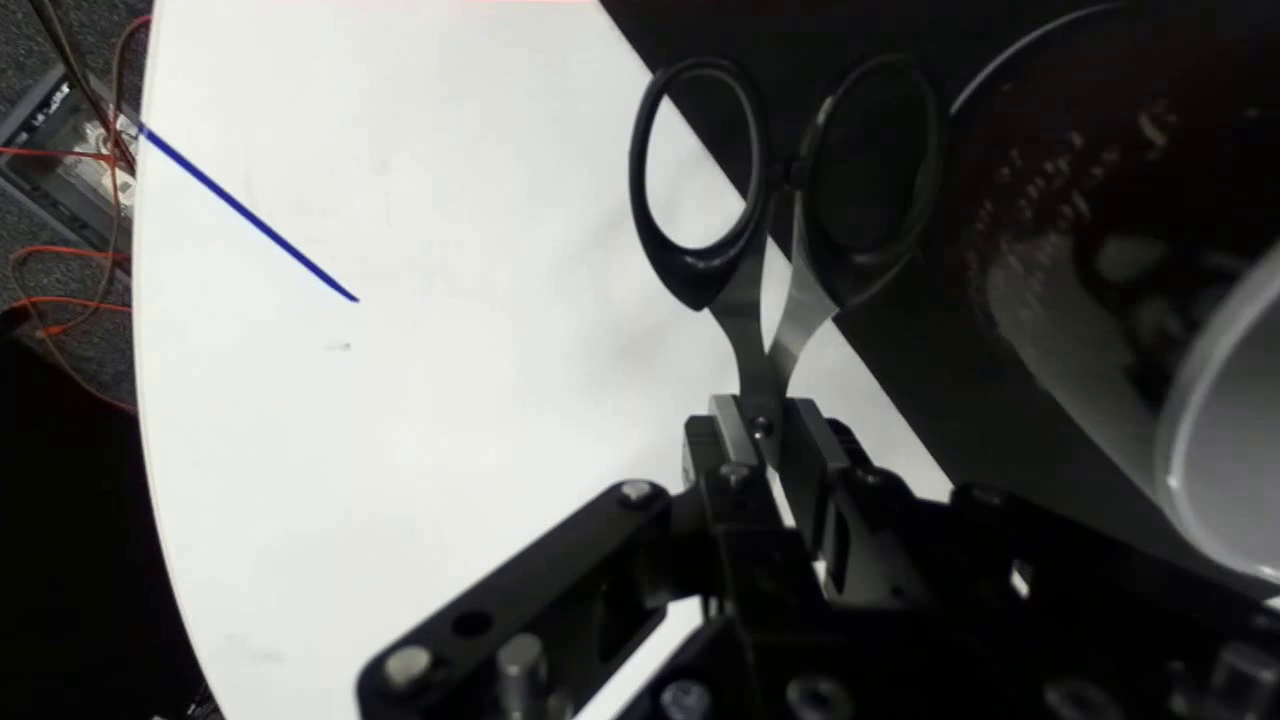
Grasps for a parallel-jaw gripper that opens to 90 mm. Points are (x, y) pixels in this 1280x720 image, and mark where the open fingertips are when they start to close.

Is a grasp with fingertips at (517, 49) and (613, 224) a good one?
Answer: No

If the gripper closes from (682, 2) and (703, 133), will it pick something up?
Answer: Yes

